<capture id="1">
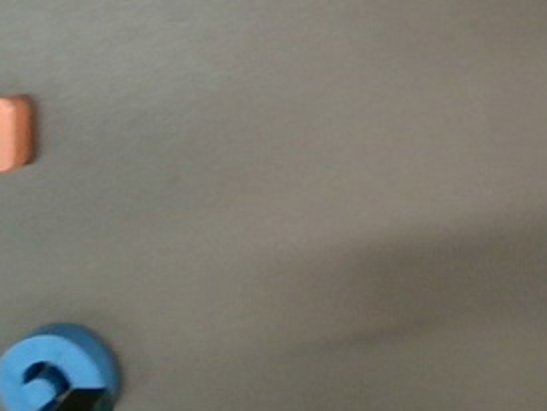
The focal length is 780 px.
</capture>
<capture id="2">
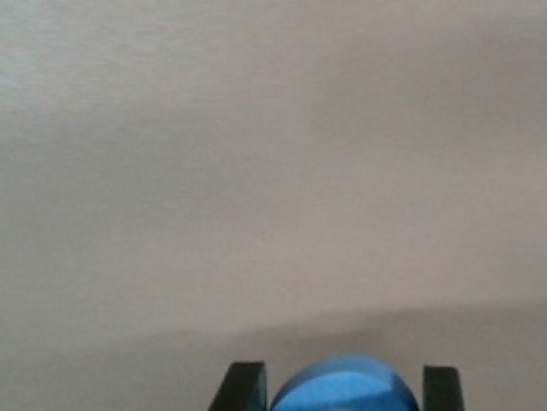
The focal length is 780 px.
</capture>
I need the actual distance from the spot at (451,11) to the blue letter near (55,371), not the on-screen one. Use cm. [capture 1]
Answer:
15.3 cm
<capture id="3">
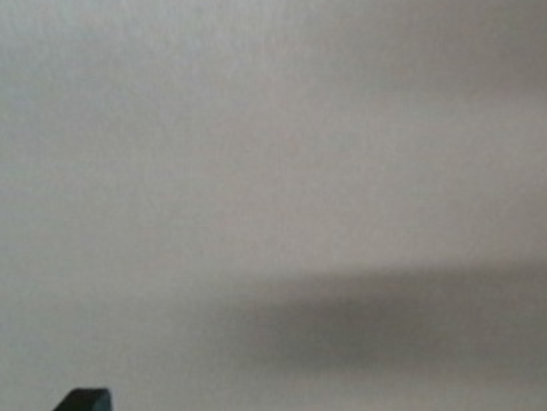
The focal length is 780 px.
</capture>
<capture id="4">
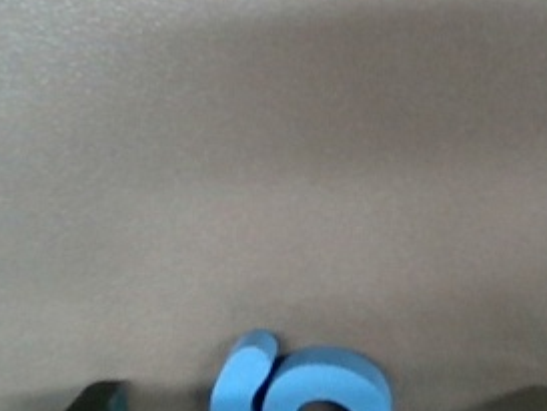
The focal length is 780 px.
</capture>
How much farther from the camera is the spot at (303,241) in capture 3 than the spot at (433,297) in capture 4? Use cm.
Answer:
7.6 cm
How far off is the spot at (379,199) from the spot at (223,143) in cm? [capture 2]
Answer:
4.0 cm
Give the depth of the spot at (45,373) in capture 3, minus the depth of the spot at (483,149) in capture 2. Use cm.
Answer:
7.0 cm
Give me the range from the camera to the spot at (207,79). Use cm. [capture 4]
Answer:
14.0 cm
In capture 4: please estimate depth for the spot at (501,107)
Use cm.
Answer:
13.5 cm
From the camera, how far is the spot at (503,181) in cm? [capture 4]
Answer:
13.8 cm
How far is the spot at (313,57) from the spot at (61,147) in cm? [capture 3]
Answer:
7.7 cm
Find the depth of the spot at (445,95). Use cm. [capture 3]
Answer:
20.1 cm
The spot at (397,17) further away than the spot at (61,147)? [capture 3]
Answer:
no
